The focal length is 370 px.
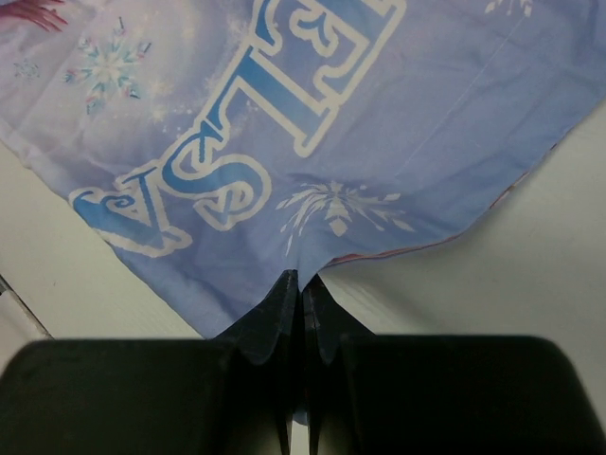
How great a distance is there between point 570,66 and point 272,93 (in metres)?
0.150

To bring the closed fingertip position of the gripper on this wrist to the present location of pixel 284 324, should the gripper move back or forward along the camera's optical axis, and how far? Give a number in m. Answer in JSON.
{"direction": "back", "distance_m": 0.059}

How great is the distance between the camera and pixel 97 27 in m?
0.265

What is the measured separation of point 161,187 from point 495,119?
194 millimetres

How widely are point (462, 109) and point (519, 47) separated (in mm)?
37

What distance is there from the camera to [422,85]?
195 mm

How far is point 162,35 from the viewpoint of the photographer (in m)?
0.247

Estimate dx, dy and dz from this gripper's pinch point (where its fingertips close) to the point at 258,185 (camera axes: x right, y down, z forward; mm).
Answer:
(-24, -45, 72)

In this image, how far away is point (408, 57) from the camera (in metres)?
0.195

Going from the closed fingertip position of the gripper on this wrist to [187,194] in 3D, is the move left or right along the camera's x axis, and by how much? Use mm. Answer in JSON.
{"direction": "left", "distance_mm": 69}

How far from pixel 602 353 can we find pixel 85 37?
371 mm

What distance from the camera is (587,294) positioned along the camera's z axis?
17.5 cm

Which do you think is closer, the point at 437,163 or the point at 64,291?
the point at 437,163

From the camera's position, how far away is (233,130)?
0.754 ft

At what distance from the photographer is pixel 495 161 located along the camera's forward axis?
185 millimetres

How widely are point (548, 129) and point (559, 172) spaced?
2.1 centimetres

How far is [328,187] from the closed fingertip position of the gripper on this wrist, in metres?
0.074

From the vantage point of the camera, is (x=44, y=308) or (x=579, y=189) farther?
(x=44, y=308)

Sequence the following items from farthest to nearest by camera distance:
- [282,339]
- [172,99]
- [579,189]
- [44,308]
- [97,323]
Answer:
1. [44,308]
2. [97,323]
3. [172,99]
4. [579,189]
5. [282,339]

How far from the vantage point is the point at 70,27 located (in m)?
0.272

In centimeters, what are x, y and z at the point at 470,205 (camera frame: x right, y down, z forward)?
(8.7, -1.1, 19.0)

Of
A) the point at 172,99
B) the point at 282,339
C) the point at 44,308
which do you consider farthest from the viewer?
the point at 44,308

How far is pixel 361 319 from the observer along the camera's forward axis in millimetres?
214

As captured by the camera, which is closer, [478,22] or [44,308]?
[478,22]

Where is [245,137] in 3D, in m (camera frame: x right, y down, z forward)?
(-0.033, -0.054, 0.227)

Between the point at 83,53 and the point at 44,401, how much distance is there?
30.9cm

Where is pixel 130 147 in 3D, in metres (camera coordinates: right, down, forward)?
(-0.115, -0.053, 0.252)
